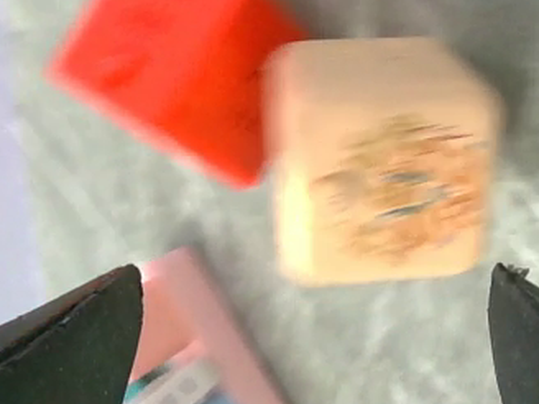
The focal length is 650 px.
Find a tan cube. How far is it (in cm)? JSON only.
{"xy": [382, 125], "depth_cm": 15.9}
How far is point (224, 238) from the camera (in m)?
0.340
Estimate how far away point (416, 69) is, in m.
0.175
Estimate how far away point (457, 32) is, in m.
0.206
